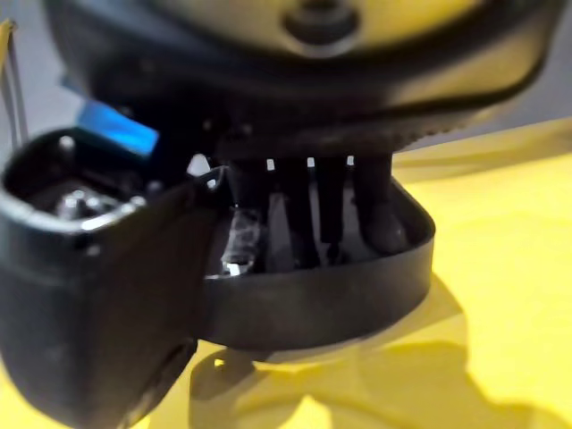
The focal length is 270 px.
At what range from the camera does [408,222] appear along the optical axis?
0.123 metres

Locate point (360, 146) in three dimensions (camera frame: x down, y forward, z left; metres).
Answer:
(-0.019, 0.071, -0.018)

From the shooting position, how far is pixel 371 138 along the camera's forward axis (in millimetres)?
68

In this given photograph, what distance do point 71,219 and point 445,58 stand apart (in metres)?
0.072

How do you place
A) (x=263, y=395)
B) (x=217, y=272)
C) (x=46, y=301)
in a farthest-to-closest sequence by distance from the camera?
(x=263, y=395), (x=217, y=272), (x=46, y=301)

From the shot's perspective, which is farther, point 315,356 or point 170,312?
point 315,356

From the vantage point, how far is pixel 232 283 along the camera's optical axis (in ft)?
0.268

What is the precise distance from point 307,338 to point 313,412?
0.031 m

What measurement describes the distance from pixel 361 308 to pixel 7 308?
88 mm

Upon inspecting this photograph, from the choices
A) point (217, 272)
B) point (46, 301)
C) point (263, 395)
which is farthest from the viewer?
point (263, 395)

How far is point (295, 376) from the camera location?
11.6 centimetres

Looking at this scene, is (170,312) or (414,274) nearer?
(170,312)

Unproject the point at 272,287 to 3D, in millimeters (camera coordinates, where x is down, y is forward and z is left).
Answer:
(21, 84, 6)

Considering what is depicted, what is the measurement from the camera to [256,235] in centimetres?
10.0

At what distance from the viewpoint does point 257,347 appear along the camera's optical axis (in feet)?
0.295

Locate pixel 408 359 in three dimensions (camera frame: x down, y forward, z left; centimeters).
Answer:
(5.6, 10.7, -4.6)

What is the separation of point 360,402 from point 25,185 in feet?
0.373

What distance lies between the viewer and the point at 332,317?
0.297ft

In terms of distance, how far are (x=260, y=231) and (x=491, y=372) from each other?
98 mm

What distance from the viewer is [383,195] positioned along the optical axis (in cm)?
12.2

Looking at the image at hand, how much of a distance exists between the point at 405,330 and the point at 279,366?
0.183 feet

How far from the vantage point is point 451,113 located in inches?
2.40

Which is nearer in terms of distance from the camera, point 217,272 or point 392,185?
point 217,272
